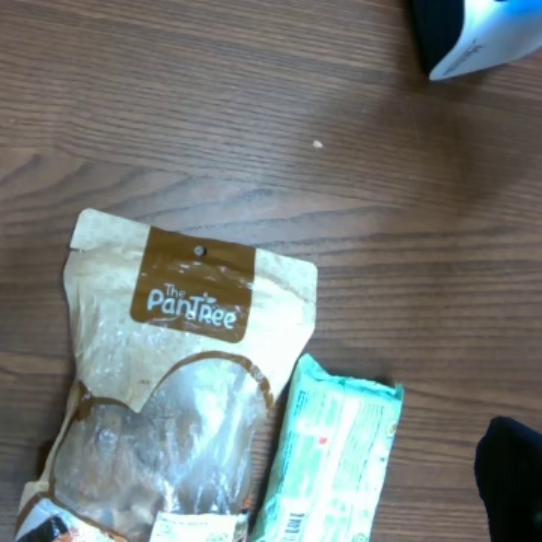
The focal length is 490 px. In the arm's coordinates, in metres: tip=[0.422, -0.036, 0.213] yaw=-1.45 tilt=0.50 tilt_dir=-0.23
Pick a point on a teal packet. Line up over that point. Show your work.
Teal packet: pixel (342, 416)
Spot straight below the gripper: (158, 334)
Offset right in the image ~ 0.115 m
Offset up in the image ~ -0.052 m
Image right, in the arm's axes = (cos(yaw), sin(yaw)) = (cos(-1.45), sin(-1.45)) = (0.121, -0.993)
Image up, in the arm's axes = (-sin(yaw), cos(yaw)) = (0.993, 0.121)
Move = offset right * image right + offset up * image up = 0.115 * (0.121, -0.993) + (-0.052) * (0.993, 0.121) = (-0.038, -0.120) m
Goal = tip + move = (0.422, -0.036) + (-0.038, -0.120) = (0.384, -0.156) m
Length of the move = sqrt((-0.038)**2 + (-0.120)**2) = 0.126 m
Lined up already (within 0.02 m)? 0.126 >= 0.02, so no
